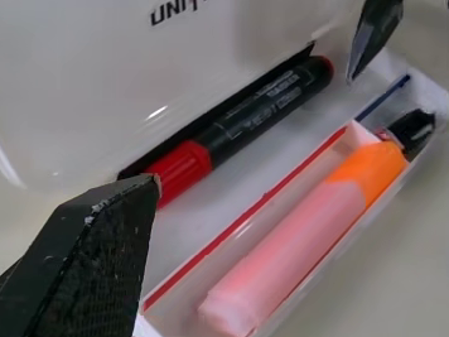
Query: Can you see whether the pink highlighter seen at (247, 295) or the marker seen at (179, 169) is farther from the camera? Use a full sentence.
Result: Comparing the pink highlighter seen at (247, 295) with the marker seen at (179, 169), the object at greater depth is the marker.
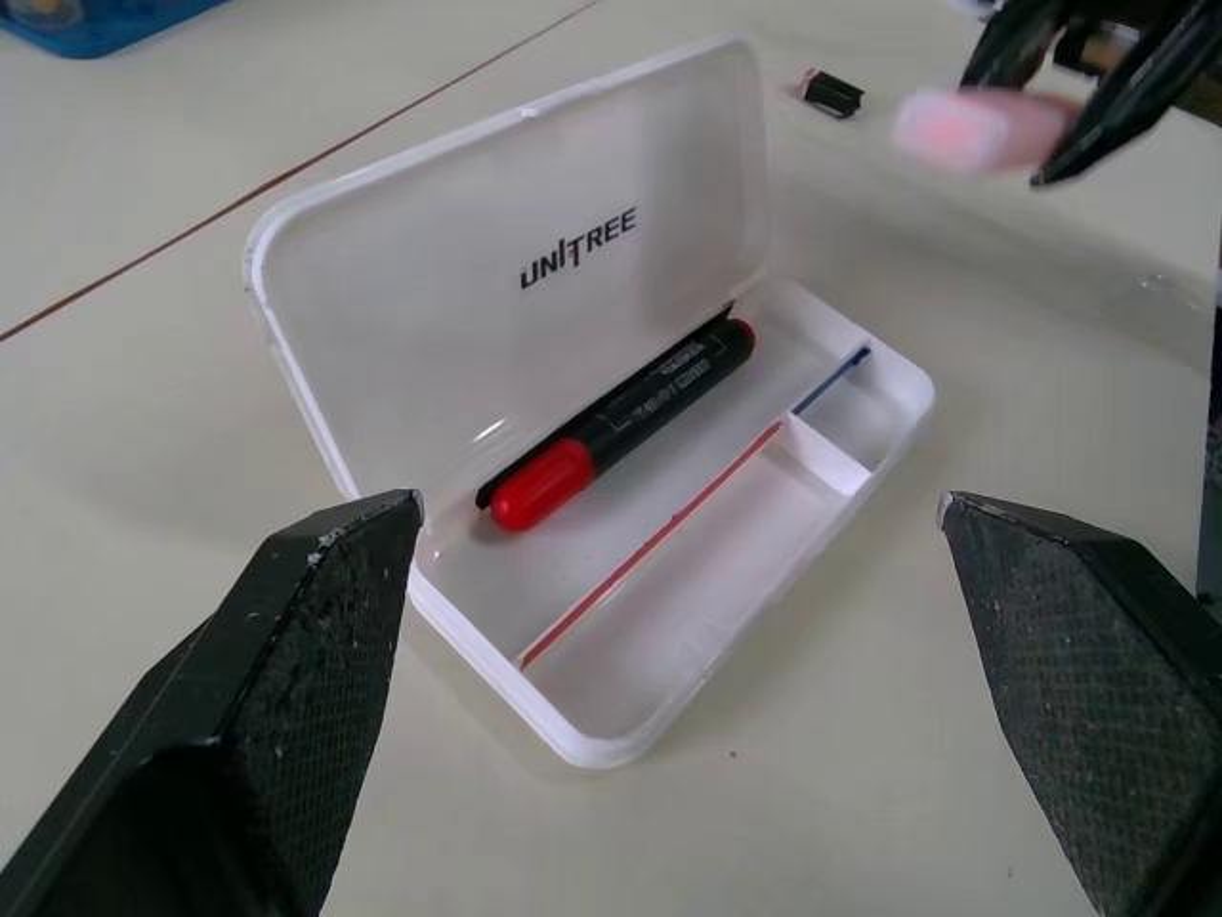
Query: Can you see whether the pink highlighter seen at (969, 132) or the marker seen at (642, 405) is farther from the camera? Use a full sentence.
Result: Comparing the pink highlighter seen at (969, 132) with the marker seen at (642, 405), the object at greater depth is the marker.
